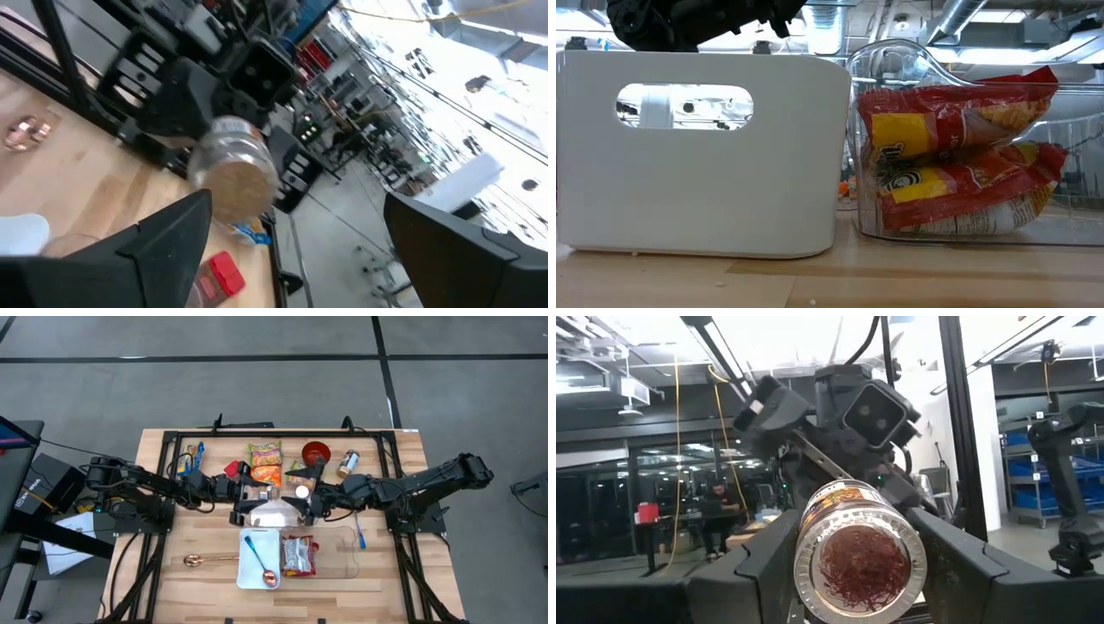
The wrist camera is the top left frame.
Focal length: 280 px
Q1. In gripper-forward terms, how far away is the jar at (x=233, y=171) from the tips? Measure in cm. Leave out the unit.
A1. 1.1

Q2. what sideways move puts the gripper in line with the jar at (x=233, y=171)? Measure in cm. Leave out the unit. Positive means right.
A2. -2.8

